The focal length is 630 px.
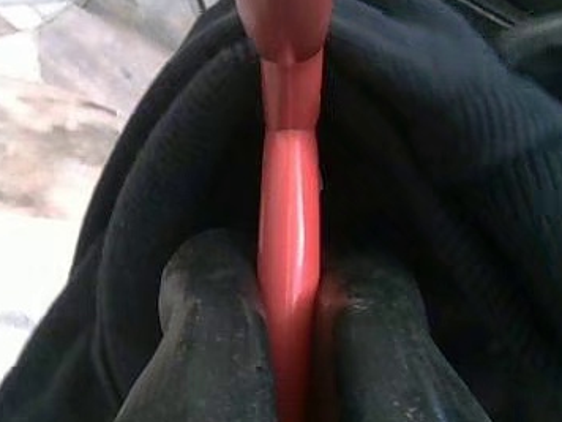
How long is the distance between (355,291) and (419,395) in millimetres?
19

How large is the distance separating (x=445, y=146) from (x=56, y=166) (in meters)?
1.035

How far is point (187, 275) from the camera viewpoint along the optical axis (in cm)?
8.2

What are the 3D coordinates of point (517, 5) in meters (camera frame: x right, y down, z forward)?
(0.343, -0.298, 0.966)

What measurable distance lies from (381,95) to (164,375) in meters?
0.049

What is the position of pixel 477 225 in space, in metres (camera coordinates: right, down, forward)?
(0.026, 0.002, 0.086)

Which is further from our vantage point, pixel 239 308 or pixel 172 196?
pixel 172 196

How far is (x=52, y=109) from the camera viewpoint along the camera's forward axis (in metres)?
1.124

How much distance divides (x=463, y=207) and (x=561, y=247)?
0.013 m

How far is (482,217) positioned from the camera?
8.5 centimetres

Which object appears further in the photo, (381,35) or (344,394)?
(381,35)

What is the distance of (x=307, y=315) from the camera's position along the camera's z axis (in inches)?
3.20

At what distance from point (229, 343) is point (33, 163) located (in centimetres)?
105.1

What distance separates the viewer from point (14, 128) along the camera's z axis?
1.068 meters

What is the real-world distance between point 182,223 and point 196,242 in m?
0.010

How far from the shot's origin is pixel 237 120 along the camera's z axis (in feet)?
0.307

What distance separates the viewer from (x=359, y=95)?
0.090 meters

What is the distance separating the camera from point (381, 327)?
0.069 m

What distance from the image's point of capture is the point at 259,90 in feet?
0.296

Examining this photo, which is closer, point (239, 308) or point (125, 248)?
point (239, 308)

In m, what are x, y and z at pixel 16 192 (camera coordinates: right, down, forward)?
(-0.423, -0.030, 0.985)
